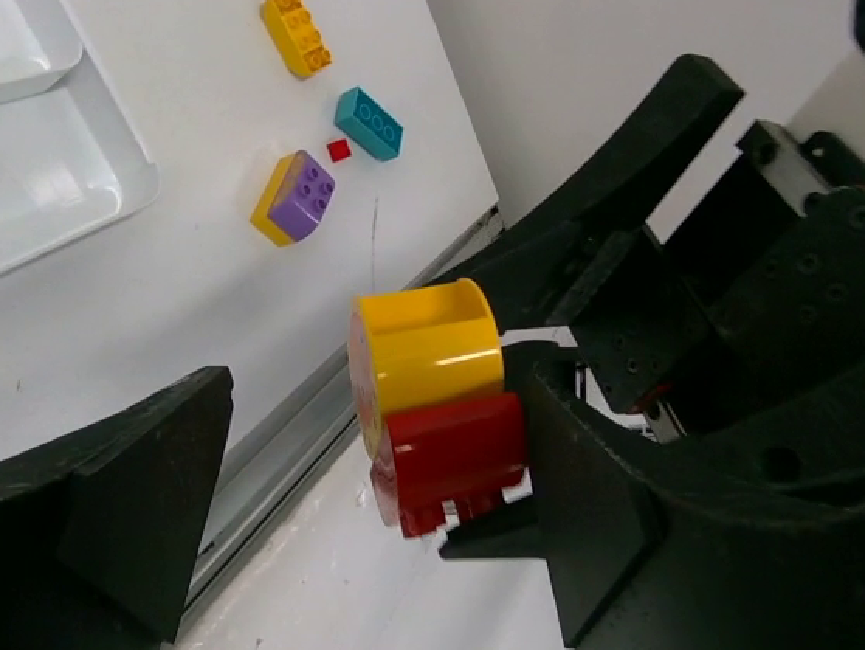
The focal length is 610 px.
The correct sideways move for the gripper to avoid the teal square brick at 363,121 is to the right.
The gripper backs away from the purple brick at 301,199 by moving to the right.
